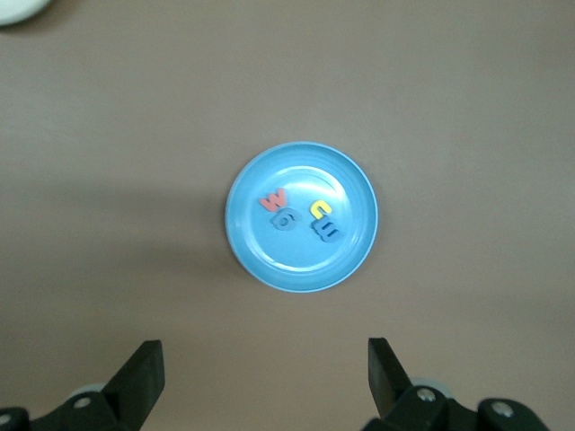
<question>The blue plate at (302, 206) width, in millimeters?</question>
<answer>198 mm.</answer>
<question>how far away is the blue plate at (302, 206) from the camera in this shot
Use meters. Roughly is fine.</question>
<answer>0.47 m.</answer>
